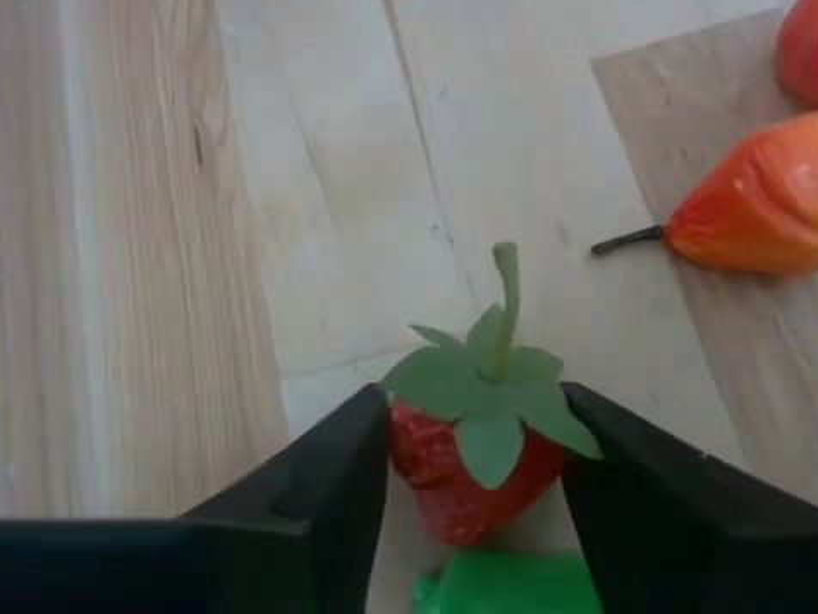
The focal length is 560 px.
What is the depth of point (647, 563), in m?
0.07
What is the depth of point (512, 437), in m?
0.09
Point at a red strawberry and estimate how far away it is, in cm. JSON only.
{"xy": [482, 413], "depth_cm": 8.9}
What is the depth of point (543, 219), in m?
0.12
